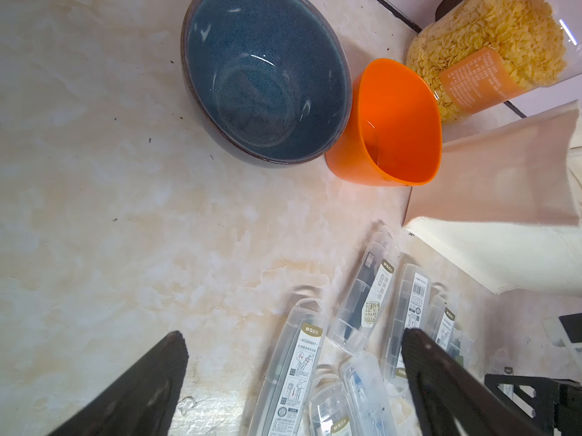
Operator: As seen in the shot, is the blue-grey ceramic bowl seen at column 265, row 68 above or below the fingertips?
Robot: above
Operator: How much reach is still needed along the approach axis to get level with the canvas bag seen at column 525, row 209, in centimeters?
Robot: 13.7 cm
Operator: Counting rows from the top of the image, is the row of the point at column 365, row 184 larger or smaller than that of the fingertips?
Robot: smaller
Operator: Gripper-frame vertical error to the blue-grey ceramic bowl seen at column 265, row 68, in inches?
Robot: up by 3.8 in
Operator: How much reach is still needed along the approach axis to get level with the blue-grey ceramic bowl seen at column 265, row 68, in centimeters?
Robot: 21.1 cm
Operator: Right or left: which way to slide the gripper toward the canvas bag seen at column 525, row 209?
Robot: right
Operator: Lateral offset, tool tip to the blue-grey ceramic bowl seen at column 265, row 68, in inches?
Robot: left by 1.0 in
